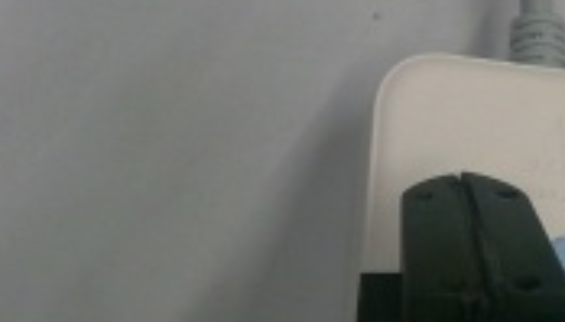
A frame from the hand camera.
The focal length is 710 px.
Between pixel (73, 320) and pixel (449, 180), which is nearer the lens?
pixel (449, 180)
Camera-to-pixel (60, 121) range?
15.3 centimetres
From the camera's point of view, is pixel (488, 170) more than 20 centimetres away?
no
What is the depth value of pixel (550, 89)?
12.4 centimetres
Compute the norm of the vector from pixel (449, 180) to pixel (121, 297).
6.8 centimetres
